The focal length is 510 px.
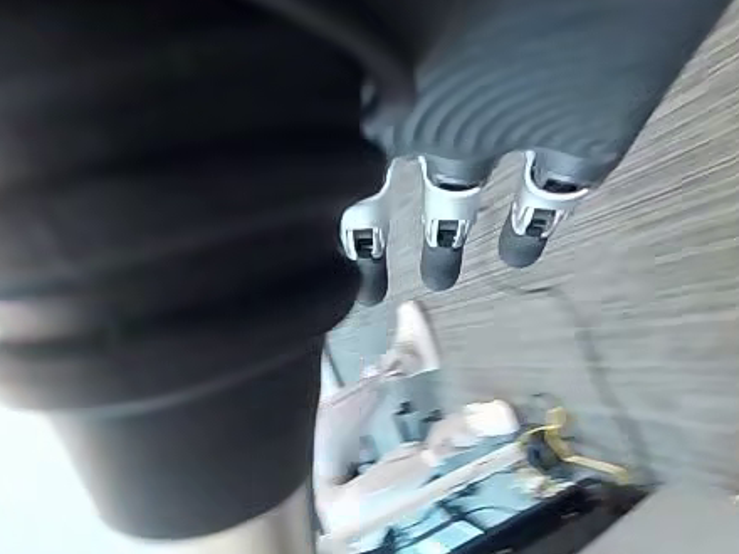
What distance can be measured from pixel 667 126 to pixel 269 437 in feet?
2.71

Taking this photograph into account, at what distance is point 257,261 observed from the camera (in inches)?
2.46

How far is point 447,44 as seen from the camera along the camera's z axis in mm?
76

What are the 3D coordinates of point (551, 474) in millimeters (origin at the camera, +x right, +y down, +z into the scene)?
(441, 477, 1193)

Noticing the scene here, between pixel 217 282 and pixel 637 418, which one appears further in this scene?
pixel 637 418

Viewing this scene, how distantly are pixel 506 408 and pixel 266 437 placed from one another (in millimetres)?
1333

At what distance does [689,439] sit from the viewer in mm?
855

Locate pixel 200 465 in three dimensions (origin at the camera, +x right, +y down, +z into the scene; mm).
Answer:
(-25, 28, 71)

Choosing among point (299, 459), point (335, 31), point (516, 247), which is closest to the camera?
point (335, 31)

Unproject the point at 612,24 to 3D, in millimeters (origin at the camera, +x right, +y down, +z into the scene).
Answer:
(32, -33, 74)

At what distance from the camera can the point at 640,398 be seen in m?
0.93

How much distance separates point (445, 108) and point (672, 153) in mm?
784

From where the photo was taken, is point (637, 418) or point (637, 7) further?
point (637, 418)

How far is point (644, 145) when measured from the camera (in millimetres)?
786

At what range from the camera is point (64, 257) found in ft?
0.17

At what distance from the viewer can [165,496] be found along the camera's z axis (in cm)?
7.1

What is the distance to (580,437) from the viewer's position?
109.3cm

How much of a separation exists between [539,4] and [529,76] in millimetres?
17

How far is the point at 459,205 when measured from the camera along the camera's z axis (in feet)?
0.52

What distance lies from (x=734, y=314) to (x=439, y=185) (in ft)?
2.55

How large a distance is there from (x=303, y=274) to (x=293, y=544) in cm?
4.5

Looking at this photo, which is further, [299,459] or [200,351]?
[299,459]

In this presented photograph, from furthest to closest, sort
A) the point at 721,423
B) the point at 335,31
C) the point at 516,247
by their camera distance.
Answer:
the point at 721,423, the point at 516,247, the point at 335,31
